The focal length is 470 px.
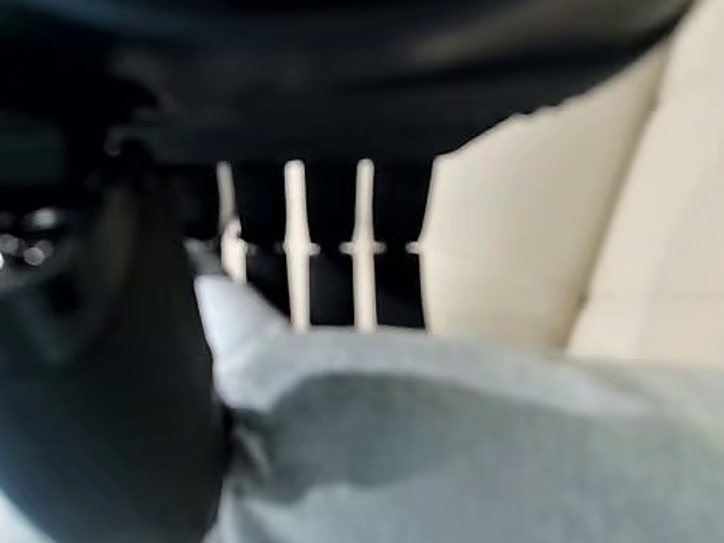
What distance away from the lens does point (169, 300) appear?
6.0 centimetres

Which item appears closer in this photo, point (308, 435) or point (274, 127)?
point (274, 127)

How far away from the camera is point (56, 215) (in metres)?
0.051

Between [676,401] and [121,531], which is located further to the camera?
[676,401]

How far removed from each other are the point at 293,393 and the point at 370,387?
0.049 feet

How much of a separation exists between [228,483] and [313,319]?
4.7 cm

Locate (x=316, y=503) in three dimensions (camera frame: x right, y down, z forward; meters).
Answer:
(-0.008, 0.039, 0.081)

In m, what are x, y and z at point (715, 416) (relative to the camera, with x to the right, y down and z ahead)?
(0.072, 0.030, 0.104)

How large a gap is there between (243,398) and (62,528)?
33mm

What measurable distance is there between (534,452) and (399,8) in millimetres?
79

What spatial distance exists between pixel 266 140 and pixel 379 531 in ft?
0.218

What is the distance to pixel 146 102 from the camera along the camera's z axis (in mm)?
54

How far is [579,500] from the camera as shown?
90 millimetres

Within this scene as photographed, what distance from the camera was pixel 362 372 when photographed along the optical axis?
0.094 meters

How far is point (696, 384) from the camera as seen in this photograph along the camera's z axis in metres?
0.108

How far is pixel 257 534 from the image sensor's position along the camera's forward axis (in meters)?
0.080

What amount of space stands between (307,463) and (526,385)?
46 mm

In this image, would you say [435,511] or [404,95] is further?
[435,511]

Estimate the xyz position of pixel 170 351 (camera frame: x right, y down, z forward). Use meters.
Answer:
(-0.026, 0.011, 0.062)

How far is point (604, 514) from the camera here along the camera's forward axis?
0.090 metres

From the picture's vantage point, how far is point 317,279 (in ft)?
0.393
